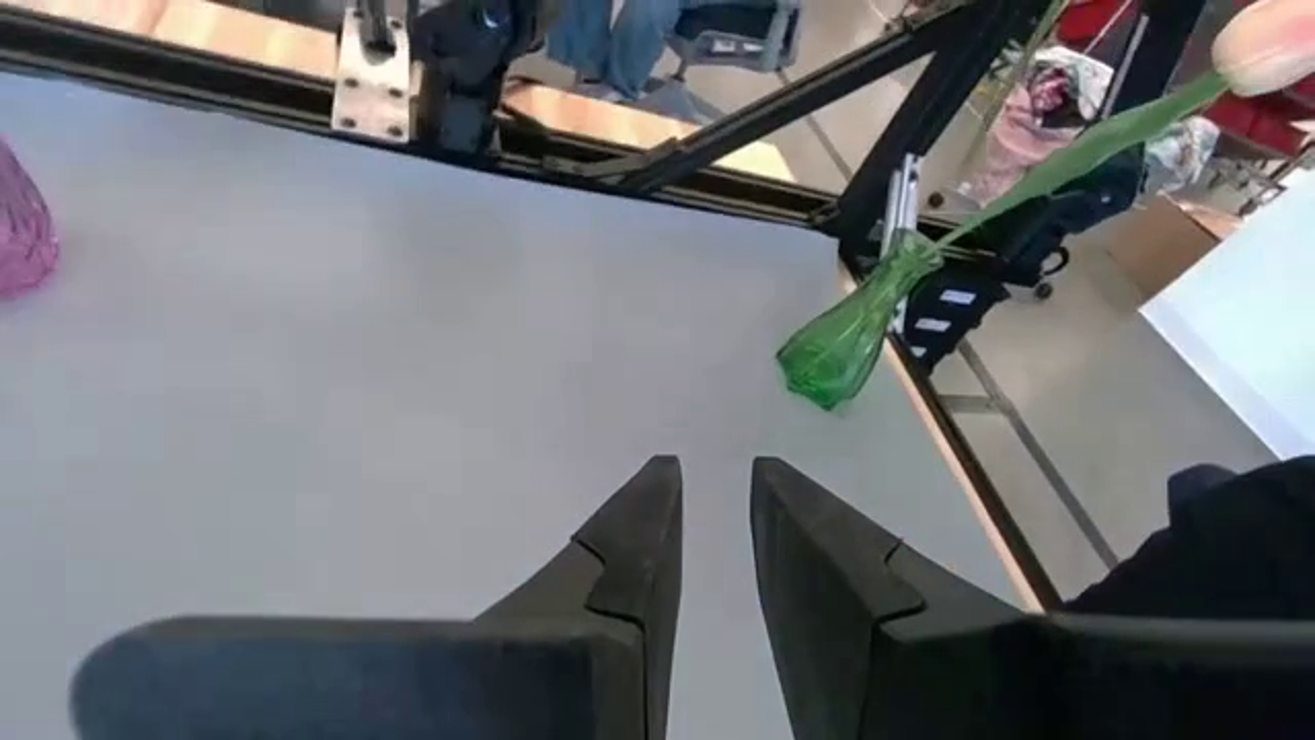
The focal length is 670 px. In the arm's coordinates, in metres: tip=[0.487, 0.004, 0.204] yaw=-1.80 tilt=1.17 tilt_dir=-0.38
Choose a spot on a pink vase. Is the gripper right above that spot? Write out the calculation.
Pink vase: pixel (33, 253)
Spot straight below the gripper: below the image
Error right in the image ≈ -0.260 m
Error up in the image ≈ 0.196 m
Image right, in the arm's axes = (cos(yaw), sin(yaw)) = (cos(-1.80), sin(-1.80)) = (-0.227, -0.974)
Image up, in the arm's axes = (-sin(yaw), cos(yaw)) = (0.974, -0.227)
Move = error right * image right + error up * image up = -0.260 * (-0.227, -0.974) + 0.196 * (0.974, -0.227) = (0.250, 0.209) m
New position = tip + move = (0.487, 0.004) + (0.250, 0.209) = (0.737, 0.213) m
Length of the move = sqrt(0.250^2 + 0.209^2) = 0.326 m
Lined up (within 0.02 m)? 0.326 >= 0.02, so no
